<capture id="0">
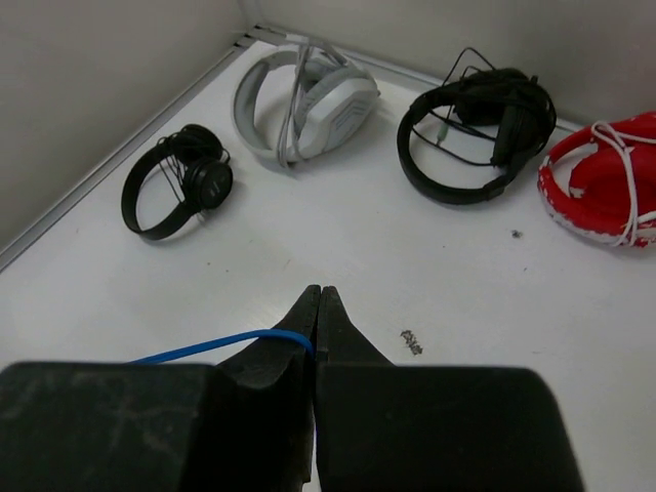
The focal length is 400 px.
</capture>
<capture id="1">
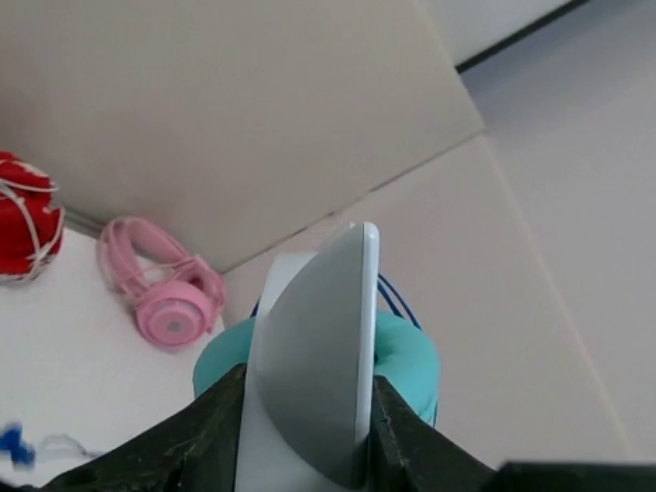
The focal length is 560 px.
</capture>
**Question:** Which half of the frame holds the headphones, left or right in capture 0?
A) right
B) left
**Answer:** A)

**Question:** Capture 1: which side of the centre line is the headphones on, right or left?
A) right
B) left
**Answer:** B)

